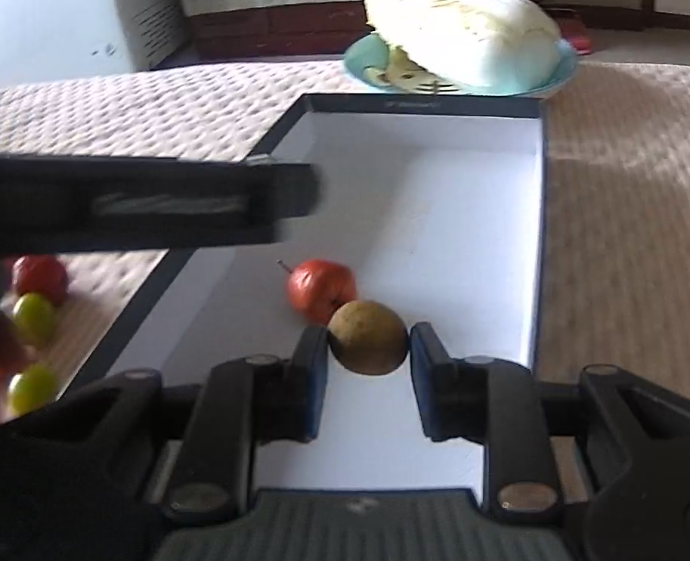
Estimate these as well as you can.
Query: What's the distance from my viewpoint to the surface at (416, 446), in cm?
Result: Somewhere near 22.1 centimeters.
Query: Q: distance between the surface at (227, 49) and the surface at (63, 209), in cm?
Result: Somewhere around 202.4 centimeters.
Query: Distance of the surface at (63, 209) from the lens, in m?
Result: It's about 0.103 meters away.
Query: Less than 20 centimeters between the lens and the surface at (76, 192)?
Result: Yes.
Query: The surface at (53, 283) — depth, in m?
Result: Maybe 0.301 meters.
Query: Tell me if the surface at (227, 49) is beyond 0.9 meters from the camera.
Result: Yes.
